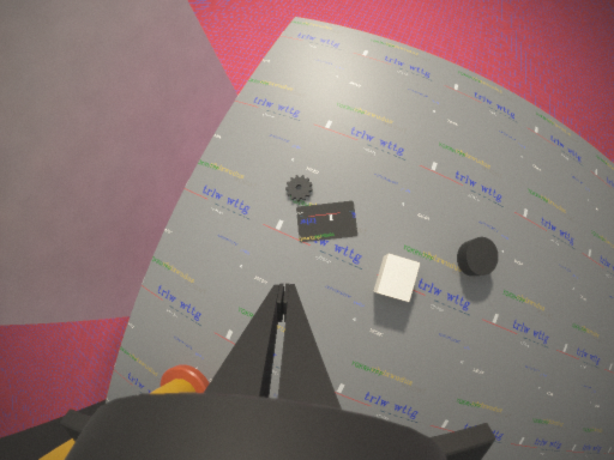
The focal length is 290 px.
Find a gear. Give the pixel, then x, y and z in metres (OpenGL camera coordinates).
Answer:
(302, 191), at (-0.006, 0.058, -0.428)

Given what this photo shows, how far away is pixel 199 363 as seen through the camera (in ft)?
1.320

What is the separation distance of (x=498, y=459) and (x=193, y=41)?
120.5 centimetres

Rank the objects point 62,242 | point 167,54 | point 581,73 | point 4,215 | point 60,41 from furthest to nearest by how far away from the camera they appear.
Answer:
point 581,73
point 167,54
point 62,242
point 4,215
point 60,41

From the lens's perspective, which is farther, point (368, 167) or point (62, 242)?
point (62, 242)

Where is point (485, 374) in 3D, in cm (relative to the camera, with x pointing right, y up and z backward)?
(27.8, -22.5, -35.3)

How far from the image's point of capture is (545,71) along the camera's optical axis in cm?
114.3

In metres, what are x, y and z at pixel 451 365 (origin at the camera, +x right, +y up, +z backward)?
(0.216, -0.204, -0.363)

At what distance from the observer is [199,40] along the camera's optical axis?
2.238 ft

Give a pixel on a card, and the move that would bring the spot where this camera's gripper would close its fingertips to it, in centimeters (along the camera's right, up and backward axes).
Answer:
[326, 221], offset (4.0, 4.4, -28.3)

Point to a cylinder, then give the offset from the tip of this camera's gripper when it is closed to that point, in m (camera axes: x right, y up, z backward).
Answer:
[477,256], offset (0.250, -0.007, -0.217)

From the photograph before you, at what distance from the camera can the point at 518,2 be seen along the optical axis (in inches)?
49.84

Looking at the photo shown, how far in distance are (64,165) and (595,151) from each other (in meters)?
1.168

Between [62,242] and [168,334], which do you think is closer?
[168,334]

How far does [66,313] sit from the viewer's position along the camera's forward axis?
593 millimetres

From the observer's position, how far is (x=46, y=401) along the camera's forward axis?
1085 mm

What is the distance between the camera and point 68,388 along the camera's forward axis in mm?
1088

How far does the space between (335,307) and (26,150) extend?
0.647 meters

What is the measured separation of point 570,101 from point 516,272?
5.437ft

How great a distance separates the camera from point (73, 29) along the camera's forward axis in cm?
33.2

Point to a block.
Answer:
(396,277)
